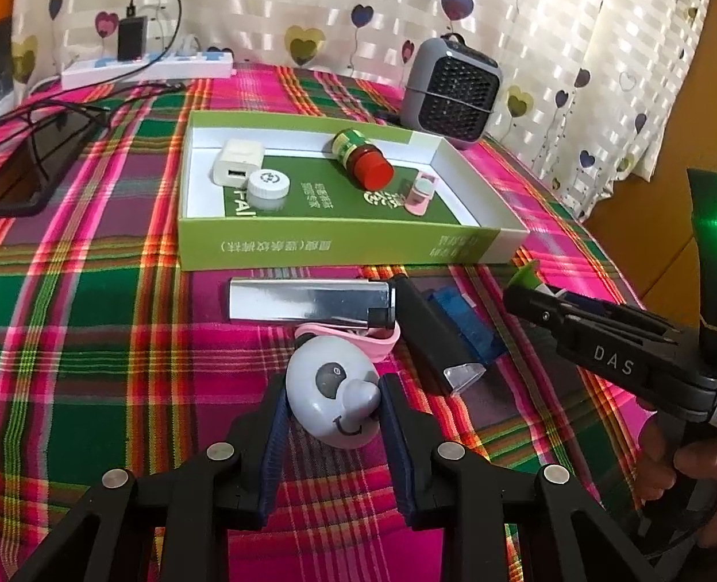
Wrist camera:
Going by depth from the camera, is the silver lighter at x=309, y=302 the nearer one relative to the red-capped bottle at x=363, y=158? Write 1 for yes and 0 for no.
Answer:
1
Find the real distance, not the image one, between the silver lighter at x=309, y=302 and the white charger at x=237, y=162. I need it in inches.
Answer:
About 4.9 inches
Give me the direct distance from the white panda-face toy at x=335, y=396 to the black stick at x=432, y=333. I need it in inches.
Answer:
About 2.8 inches
